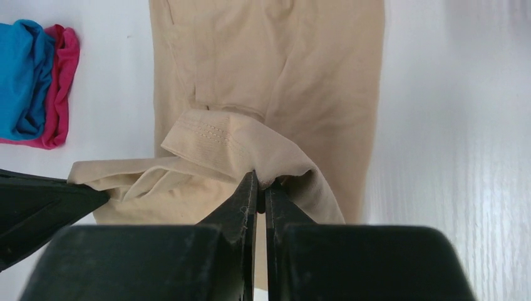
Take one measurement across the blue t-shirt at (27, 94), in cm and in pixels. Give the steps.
True span ≈ 17.6 cm
Opposite edges: (27, 20), (27, 139)
Apparent span = 139 − 20 = 119 px
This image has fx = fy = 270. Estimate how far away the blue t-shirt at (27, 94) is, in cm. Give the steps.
Depth = focal length × true span / apparent span = 270 × 17.6 / 119 = 39.9 cm
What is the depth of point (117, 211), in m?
0.256
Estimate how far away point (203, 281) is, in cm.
3.2
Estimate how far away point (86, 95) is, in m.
0.428
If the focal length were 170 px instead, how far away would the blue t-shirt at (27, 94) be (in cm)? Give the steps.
Depth = focal length × true span / apparent span = 170 × 17.6 / 119 = 25.1 cm
